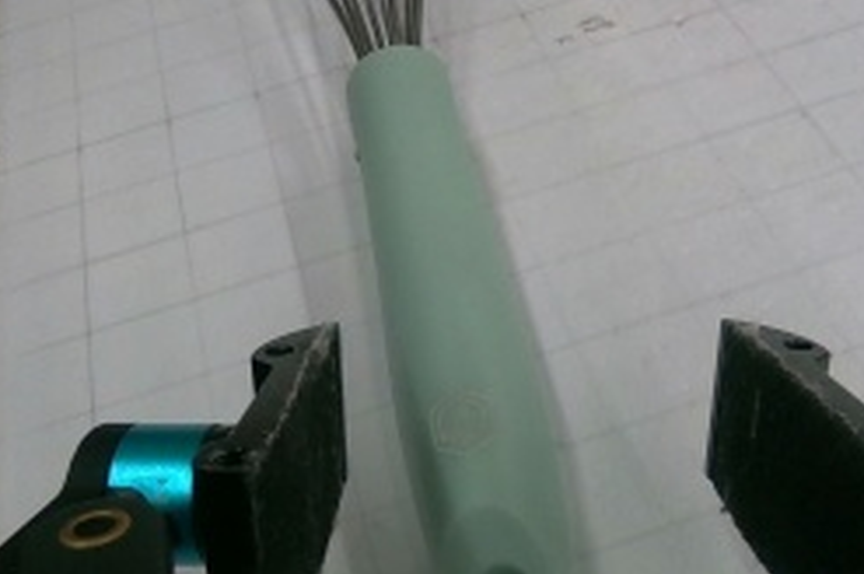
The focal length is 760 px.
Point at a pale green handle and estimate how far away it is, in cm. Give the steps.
Pixel: (463, 355)
Endpoints: (396, 410), (544, 380)
Size in the image = √((544 - 396)² + (410 - 380)²) = 151 px
True size ≈ 2.3 cm
Distance from the camera = focal length · true size / size in the image = 760 · 2.3 / 151 = 11.6 cm
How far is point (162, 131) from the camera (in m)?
0.193
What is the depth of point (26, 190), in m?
0.188
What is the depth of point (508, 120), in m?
0.181
